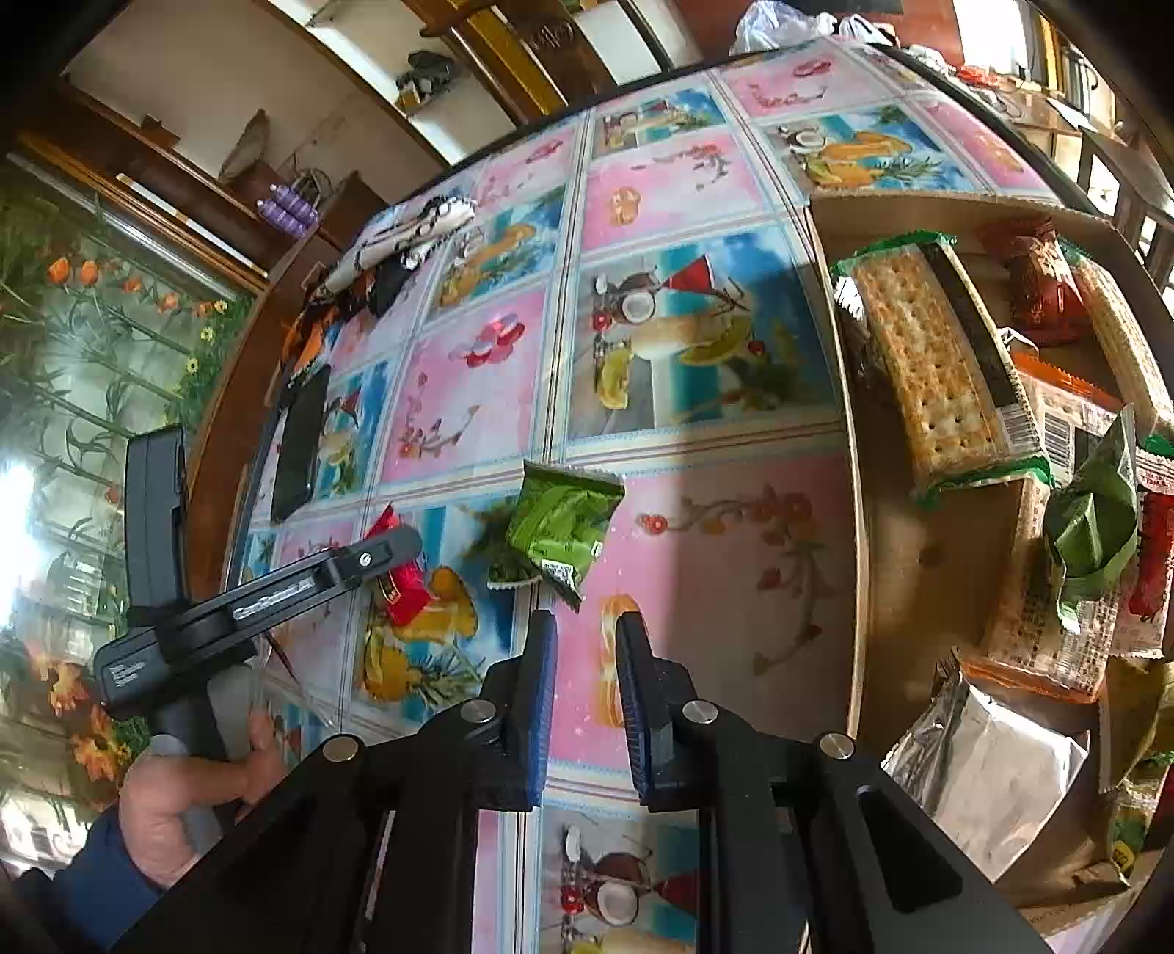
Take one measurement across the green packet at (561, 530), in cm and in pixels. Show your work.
Physical size ≈ 3.8 cm
Edges: (514, 511), (601, 546)
Apparent size = √((601 − 514)² + (546 − 511)²) = 94 px
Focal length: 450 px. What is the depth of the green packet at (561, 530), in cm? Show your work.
Depth = focal length × physical size / apparent size = 450 × 3.8 / 94 = 18.2 cm
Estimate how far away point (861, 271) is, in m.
0.13
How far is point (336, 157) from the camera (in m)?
1.11
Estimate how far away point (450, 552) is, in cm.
23.7
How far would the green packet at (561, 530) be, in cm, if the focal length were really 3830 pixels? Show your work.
Depth = focal length × physical size / apparent size = 3830 × 3.8 / 94 = 154.8 cm
